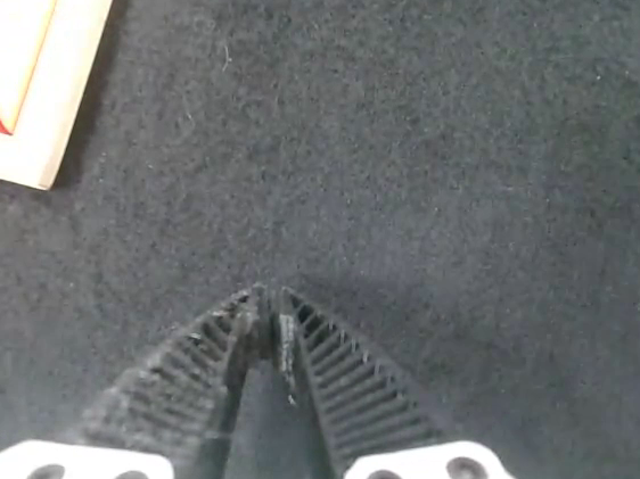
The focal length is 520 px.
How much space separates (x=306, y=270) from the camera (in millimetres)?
148

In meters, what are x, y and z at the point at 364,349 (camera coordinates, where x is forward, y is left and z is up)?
(0.104, -0.009, -0.022)

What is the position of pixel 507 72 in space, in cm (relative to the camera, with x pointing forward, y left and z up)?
(16.0, -5.8, 5.2)

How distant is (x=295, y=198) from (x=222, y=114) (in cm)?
3.4

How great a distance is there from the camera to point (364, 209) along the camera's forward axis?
6.22 inches

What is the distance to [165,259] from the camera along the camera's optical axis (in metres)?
0.151

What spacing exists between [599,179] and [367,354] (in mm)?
104

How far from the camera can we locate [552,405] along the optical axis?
0.509 ft

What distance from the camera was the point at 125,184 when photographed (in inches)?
6.01

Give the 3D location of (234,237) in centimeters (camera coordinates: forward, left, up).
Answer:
(15.4, 2.6, 0.1)

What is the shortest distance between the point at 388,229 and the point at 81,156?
0.311 feet

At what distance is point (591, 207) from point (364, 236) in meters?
0.069

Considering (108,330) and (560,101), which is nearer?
(108,330)

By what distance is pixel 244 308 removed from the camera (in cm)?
11.8

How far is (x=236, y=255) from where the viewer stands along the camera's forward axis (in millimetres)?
151

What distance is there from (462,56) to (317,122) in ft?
0.162

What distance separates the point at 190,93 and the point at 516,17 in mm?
103

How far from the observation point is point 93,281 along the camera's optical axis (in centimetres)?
15.0

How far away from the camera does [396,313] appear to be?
147mm

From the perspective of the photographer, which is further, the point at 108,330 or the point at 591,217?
the point at 591,217
